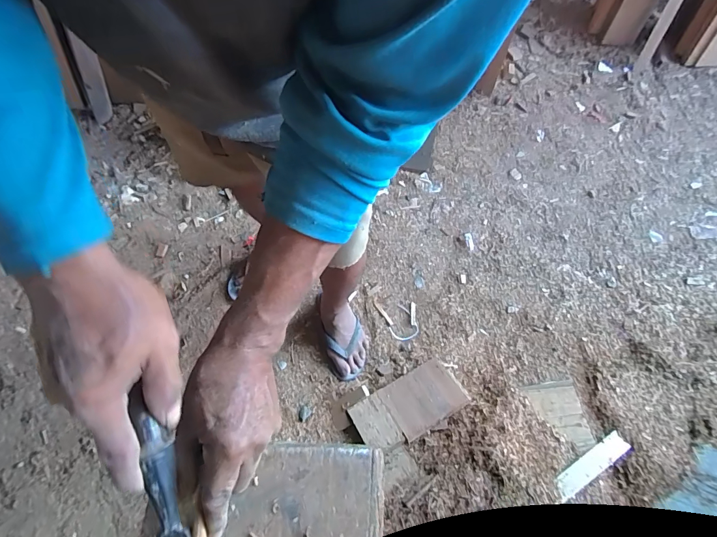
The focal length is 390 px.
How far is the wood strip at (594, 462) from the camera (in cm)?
89.6
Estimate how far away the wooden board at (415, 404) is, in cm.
95.1
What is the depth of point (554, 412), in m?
0.953
